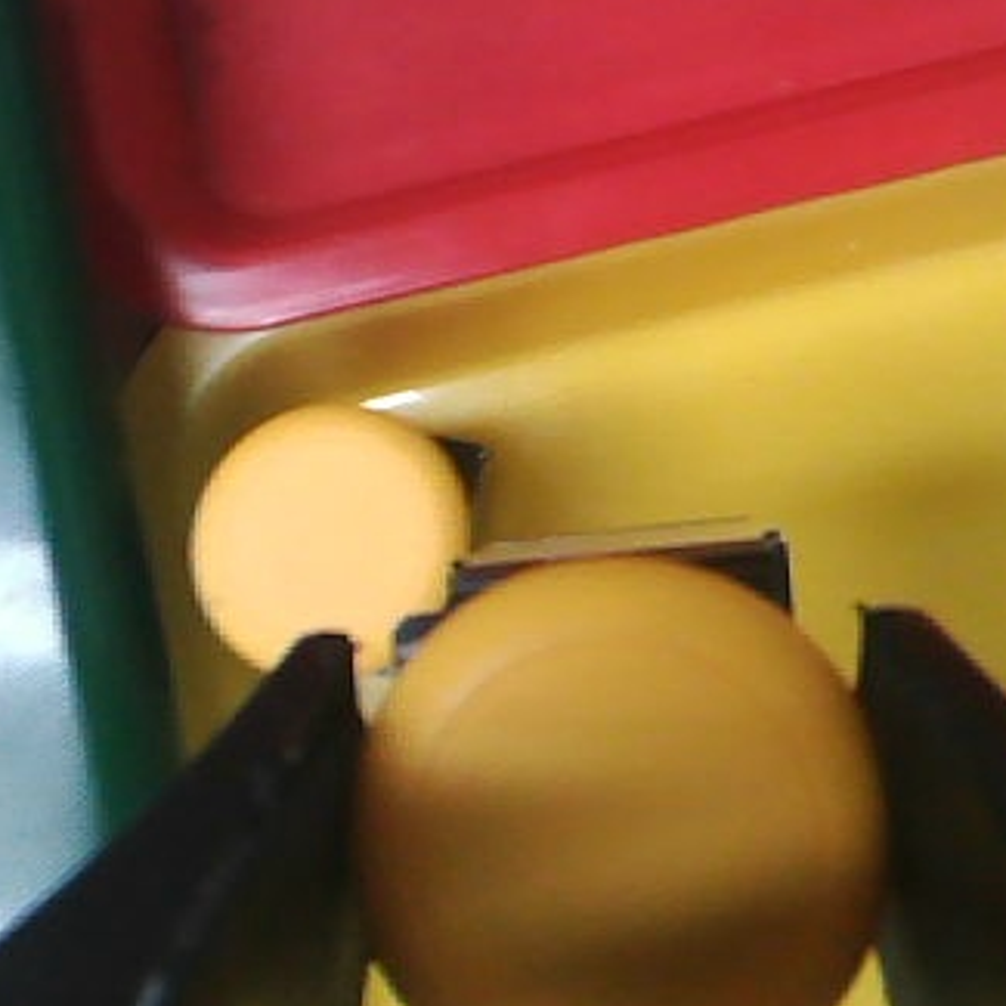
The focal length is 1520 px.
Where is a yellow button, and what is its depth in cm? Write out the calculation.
Pixel: (335, 509)
Endpoints: (190, 537), (465, 537)
Size in pixels = 465 − 190 = 275 px
True size ≈ 3.8 cm
Depth = focal length × true size / size in pixels = 1520 × 3.8 / 275 = 21.0 cm
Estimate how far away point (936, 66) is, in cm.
29.2
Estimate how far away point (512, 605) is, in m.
0.106
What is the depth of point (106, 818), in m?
0.215
